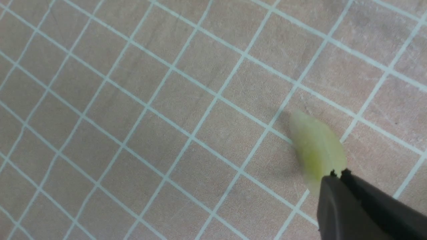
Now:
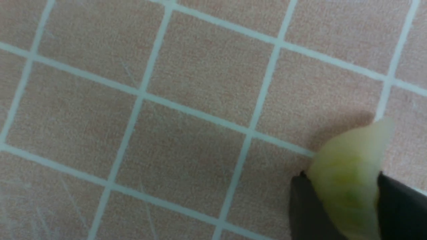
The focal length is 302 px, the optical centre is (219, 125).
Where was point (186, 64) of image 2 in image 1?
out of view
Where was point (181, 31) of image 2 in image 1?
out of view
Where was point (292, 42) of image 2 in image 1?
out of view
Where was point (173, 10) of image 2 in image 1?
out of view
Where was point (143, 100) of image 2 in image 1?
out of view
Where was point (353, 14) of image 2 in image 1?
out of view
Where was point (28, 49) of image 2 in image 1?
out of view
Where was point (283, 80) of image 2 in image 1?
out of view
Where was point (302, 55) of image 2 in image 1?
out of view
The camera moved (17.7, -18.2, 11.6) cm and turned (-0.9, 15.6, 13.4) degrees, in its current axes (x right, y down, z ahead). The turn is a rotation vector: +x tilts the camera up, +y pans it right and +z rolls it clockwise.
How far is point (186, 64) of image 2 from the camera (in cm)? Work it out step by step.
In image 1: out of view, so can't triangulate
Estimated depth ≈ 13.5 cm
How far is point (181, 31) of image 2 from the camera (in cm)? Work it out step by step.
In image 1: out of view, so can't triangulate
Estimated depth ≈ 13.5 cm
